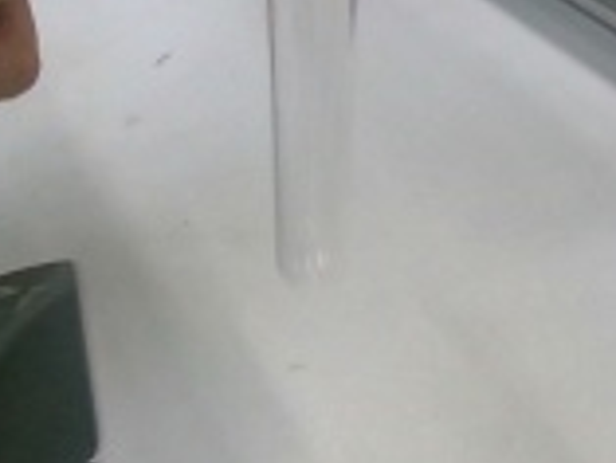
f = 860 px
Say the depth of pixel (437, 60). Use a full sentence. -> Pixel (437, 60) lies at roughly 34.3 cm from the camera.
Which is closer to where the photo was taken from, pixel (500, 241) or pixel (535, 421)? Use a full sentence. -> The nearer to the camera, of pixel (500, 241) and pixel (535, 421), is pixel (535, 421).
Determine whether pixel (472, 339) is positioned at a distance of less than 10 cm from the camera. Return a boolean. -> False
